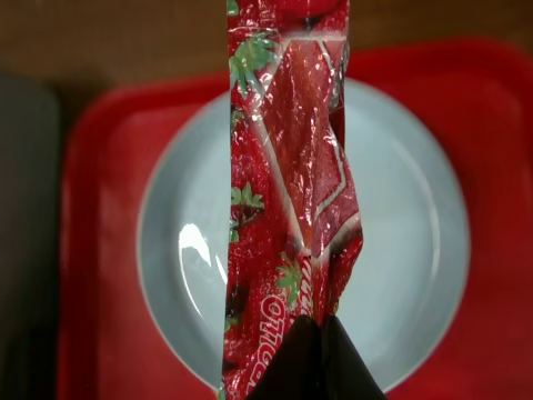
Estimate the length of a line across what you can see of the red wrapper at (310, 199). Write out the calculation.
True size: about 3.6 cm
Edge pixels: (231, 198), (355, 201)
Size in the image = sqrt((355 - 231)^2 + (201 - 198)^2) = 124 px
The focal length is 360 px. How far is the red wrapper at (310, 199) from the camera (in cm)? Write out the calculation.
Depth = focal length * true size / size in the image = 360 * 3.6 / 124 = 10.5 cm
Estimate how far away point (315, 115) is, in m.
0.098
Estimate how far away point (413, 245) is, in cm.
19.4
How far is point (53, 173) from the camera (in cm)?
24.8
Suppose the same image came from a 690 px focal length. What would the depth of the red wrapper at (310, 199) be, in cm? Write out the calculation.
Depth = focal length * true size / size in the image = 690 * 3.6 / 124 = 20.0 cm
